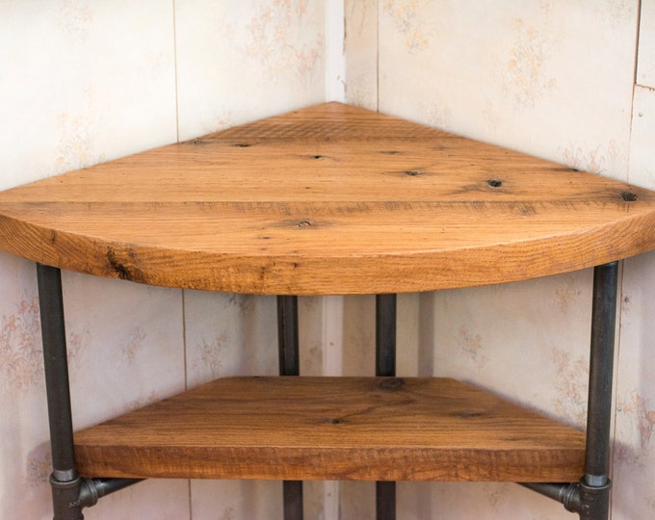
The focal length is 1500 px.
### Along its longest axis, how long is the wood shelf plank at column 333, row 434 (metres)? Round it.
0.6 m

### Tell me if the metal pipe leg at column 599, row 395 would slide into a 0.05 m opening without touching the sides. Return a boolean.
true

